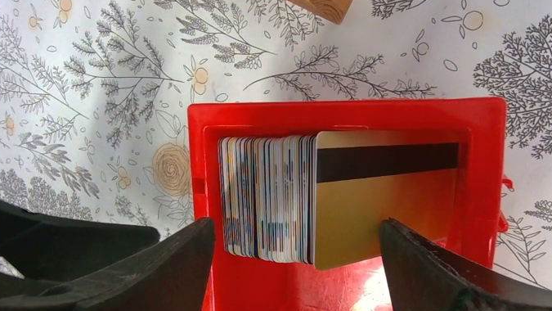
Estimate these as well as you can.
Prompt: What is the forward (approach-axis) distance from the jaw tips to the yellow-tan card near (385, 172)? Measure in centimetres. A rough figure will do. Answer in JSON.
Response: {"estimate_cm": 1}

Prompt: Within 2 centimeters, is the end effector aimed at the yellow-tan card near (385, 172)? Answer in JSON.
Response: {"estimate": false}

